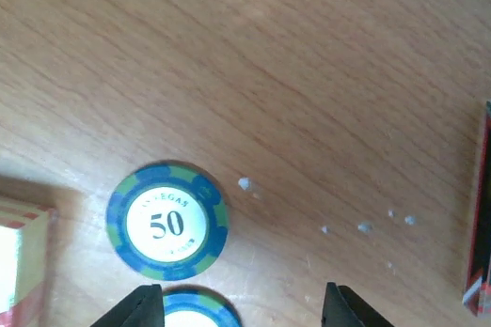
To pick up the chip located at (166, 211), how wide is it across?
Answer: Around 1.6in, I'd say.
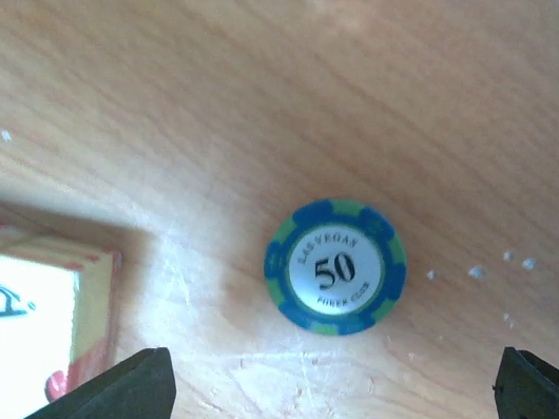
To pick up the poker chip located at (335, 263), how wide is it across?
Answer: Around 1.6in, I'd say.
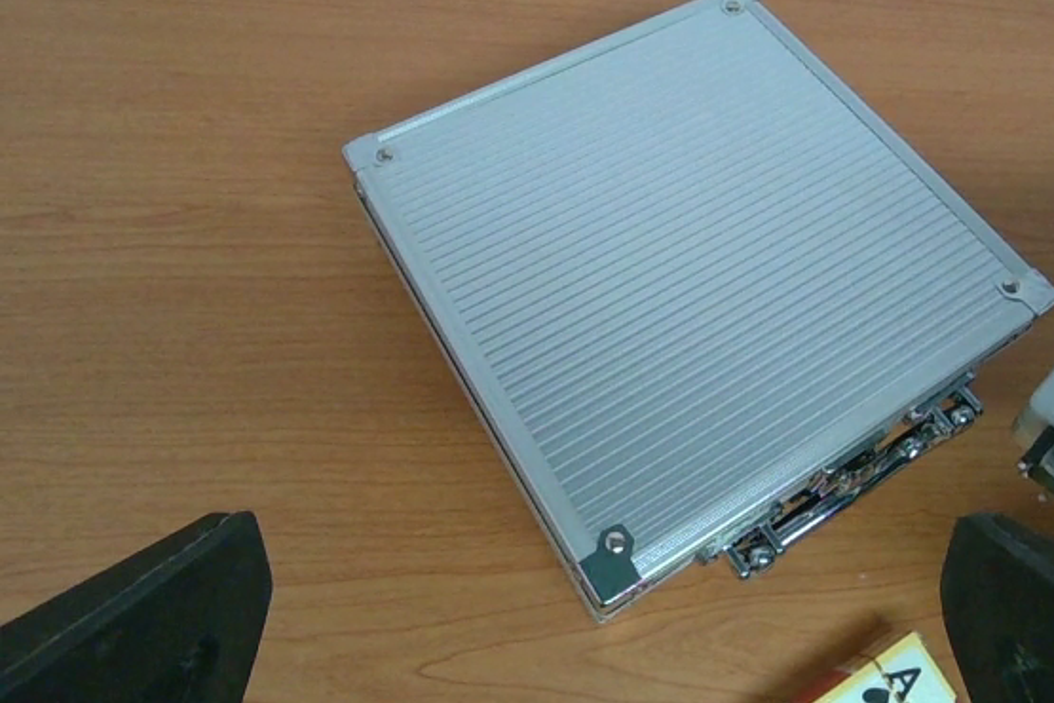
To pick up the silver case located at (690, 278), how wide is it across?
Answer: Around 8.0in, I'd say.
